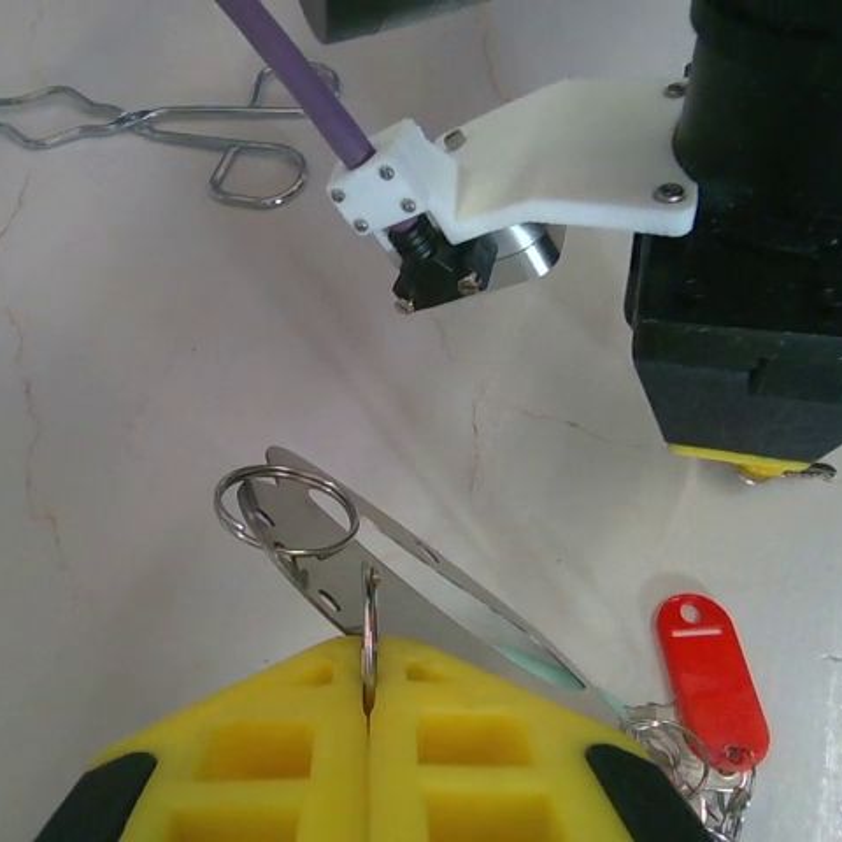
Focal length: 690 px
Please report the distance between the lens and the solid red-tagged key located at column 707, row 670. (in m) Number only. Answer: 0.197
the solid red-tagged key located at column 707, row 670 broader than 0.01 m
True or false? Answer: true
